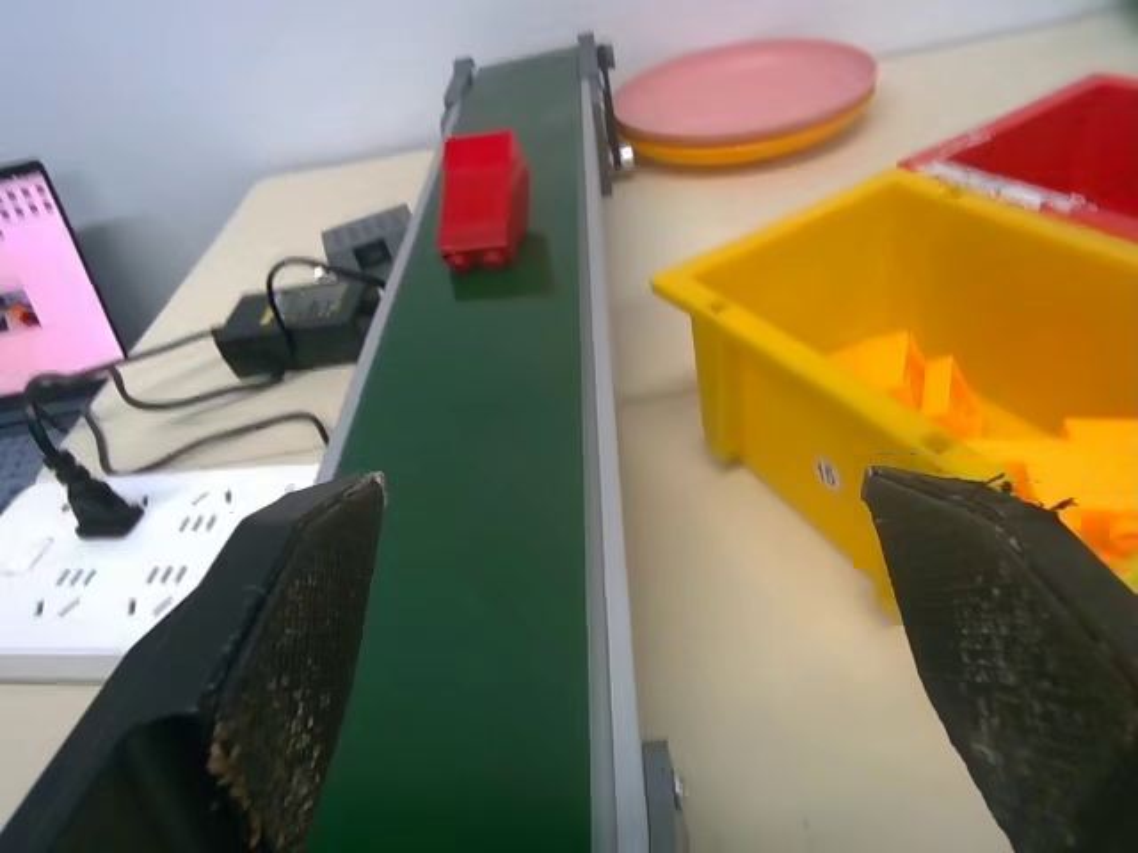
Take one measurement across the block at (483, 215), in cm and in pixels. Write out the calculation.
Physical size ≈ 6.0 cm
Endpoints: (483, 134), (483, 265)
Apparent size = 265 - 134 = 131 px
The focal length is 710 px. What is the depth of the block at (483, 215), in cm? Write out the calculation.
Depth = focal length × physical size / apparent size = 710 × 6.0 / 131 = 32.5 cm
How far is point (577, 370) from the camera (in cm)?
24.2
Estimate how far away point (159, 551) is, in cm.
28.8
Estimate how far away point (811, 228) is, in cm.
26.8
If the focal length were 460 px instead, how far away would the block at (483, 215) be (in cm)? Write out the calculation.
Depth = focal length × physical size / apparent size = 460 × 6.0 / 131 = 21.1 cm
